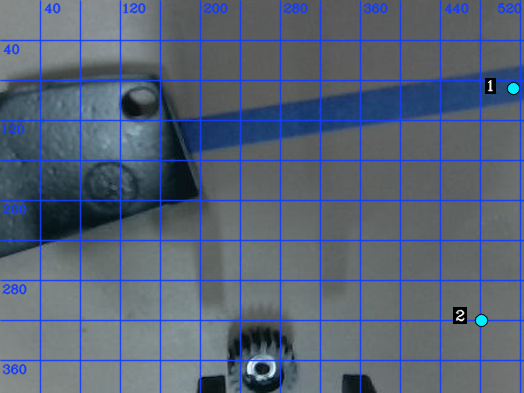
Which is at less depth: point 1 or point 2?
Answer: point 1
